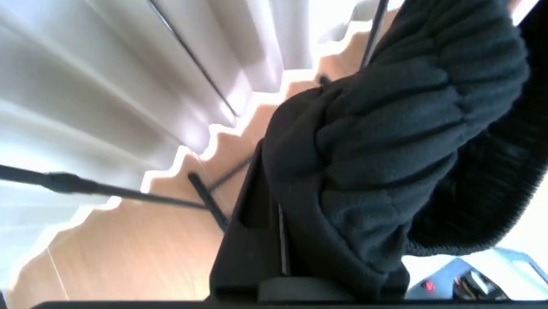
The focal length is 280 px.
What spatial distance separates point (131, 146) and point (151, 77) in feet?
1.04

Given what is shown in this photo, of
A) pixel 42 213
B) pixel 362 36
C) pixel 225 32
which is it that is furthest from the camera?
pixel 362 36

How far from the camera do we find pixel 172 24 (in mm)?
638

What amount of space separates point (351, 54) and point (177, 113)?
2.730 feet

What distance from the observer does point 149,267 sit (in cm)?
122.1

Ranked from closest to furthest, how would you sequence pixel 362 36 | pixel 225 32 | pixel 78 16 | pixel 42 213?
1. pixel 78 16
2. pixel 225 32
3. pixel 42 213
4. pixel 362 36

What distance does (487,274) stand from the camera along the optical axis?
0.87 meters

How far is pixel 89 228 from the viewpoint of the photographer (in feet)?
4.27

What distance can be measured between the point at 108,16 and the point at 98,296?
120.9cm

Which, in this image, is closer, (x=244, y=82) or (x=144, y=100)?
(x=144, y=100)

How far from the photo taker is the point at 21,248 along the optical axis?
3.733ft

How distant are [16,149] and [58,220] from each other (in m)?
0.61

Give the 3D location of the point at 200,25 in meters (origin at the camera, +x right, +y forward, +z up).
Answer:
(-0.182, 0.698, 0.320)

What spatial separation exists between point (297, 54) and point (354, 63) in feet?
1.05

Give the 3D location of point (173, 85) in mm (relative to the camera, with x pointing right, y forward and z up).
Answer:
(-304, 854, 209)

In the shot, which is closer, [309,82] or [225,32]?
[225,32]

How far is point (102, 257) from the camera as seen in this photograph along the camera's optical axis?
1.26m

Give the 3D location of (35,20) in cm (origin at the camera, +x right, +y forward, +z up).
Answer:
(-39.9, 46.6, 22.4)

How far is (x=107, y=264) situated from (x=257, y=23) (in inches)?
47.25

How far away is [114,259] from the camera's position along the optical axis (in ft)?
4.11

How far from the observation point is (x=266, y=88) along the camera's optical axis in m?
1.19

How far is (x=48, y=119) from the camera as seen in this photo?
2.154ft

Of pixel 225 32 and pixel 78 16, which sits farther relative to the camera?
pixel 225 32
